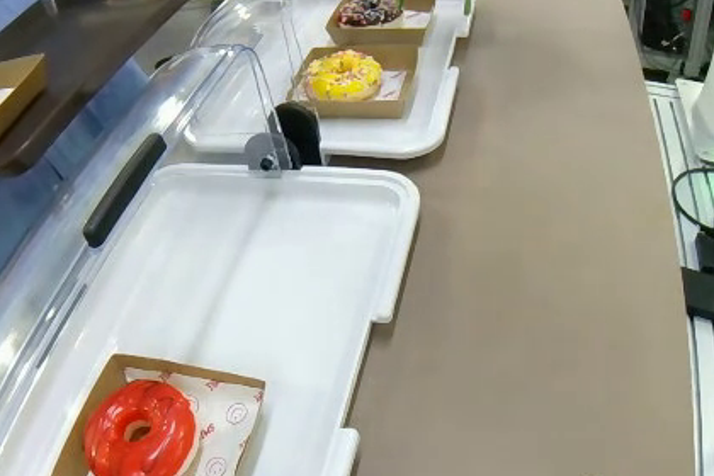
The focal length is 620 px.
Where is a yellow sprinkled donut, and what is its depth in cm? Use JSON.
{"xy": [347, 75], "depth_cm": 69.6}
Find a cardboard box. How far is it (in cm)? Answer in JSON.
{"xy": [396, 33], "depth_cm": 75.9}
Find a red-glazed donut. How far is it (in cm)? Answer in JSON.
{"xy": [135, 459], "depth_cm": 41.7}
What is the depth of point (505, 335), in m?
0.49
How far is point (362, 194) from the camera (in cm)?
59.2
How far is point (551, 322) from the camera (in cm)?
49.8
